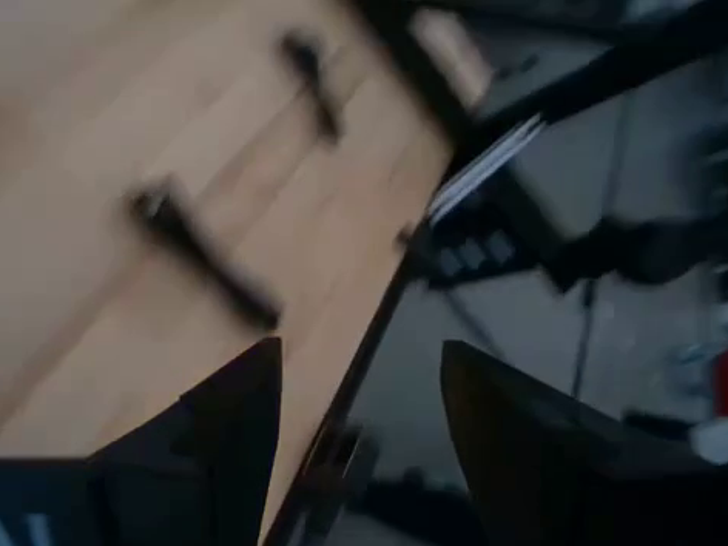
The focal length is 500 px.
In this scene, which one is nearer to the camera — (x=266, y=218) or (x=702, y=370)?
(x=266, y=218)

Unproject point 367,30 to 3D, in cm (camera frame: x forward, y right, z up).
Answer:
(59.3, 0.3, 28.7)

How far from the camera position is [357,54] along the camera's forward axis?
57.0 cm

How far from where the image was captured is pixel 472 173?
60.3 cm

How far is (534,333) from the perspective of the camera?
8.072 feet

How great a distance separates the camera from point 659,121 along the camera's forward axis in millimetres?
4583

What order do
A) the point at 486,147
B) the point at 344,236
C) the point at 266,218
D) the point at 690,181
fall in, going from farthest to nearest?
the point at 690,181 > the point at 486,147 > the point at 344,236 > the point at 266,218

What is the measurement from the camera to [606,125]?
3616 millimetres

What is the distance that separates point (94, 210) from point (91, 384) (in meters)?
0.118

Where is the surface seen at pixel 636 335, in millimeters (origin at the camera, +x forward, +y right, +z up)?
(3393, 1763, -408)

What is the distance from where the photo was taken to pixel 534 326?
2476 millimetres

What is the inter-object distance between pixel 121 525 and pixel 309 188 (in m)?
0.452

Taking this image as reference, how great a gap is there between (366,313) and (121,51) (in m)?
0.308

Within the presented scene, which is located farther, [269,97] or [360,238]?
[360,238]

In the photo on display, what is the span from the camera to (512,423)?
76mm

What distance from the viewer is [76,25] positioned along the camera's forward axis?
0.347 m

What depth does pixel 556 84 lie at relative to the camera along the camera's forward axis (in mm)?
562

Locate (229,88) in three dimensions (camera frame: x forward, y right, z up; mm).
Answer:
(432, -119, 162)

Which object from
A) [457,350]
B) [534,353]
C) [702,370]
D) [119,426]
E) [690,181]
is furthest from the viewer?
[690,181]

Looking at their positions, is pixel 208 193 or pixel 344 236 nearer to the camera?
pixel 208 193

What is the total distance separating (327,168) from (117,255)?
0.755ft

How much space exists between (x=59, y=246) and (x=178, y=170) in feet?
0.359

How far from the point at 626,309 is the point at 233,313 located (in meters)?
3.475
